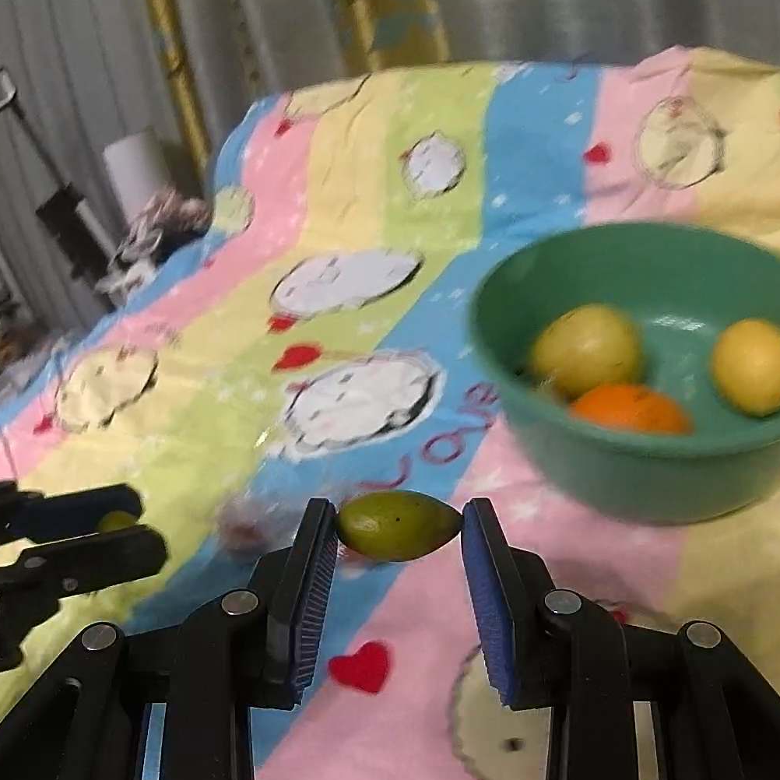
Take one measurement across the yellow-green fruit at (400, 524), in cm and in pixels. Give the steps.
Real size ≈ 1.8 cm
Edge pixels: (400, 490), (400, 560)
Size in the image = 560 - 490 = 70 px
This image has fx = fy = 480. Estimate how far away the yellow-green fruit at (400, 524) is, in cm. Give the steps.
Depth = focal length × real size / size in the image = 480 × 1.8 / 70 = 12.3 cm
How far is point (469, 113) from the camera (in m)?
0.470
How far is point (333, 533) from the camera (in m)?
0.116
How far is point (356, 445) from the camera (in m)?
0.292
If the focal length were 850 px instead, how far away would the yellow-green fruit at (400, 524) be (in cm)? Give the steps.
Depth = focal length × real size / size in the image = 850 × 1.8 / 70 = 21.9 cm
